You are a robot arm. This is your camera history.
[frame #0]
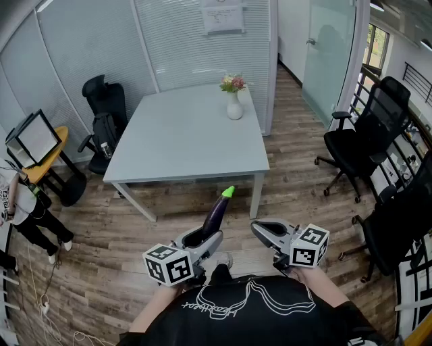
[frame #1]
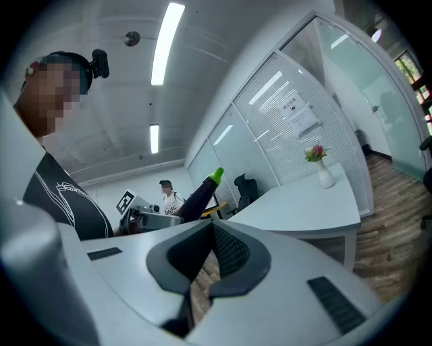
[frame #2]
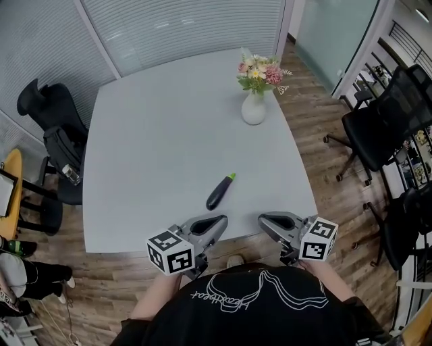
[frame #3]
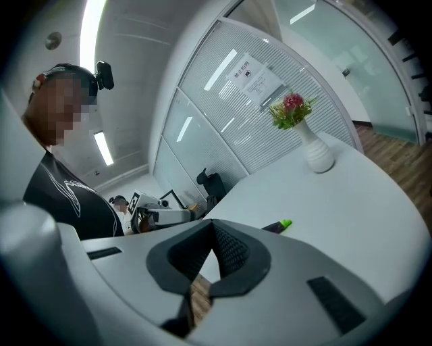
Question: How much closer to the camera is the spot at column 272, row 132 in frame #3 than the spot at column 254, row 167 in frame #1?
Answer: 0.88 meters

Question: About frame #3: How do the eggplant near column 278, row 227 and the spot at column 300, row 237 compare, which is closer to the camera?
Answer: The spot at column 300, row 237

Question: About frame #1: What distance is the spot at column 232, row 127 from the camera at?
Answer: 1.92 meters

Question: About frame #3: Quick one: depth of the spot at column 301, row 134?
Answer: 0.30 meters

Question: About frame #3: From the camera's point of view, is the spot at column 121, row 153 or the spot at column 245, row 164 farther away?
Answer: The spot at column 121, row 153

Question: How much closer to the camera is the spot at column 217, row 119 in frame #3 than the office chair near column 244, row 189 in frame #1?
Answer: 0.70 meters

